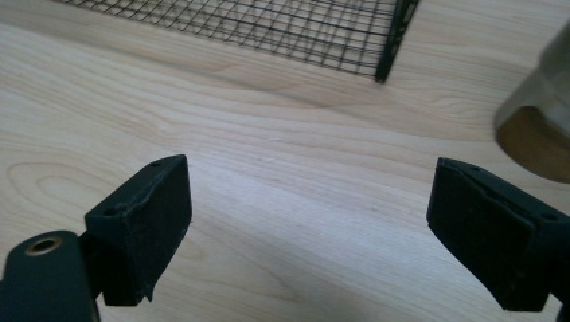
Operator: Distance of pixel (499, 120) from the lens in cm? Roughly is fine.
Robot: 19 cm
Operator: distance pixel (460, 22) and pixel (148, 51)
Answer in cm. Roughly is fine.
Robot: 27 cm
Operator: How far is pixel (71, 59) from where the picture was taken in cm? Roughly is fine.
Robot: 22 cm
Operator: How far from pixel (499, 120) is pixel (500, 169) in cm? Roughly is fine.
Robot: 4 cm
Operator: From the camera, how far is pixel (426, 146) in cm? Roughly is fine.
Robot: 18 cm
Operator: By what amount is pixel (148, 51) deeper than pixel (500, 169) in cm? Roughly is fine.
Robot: 5 cm
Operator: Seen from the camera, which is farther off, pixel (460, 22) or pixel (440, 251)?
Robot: Pixel (460, 22)
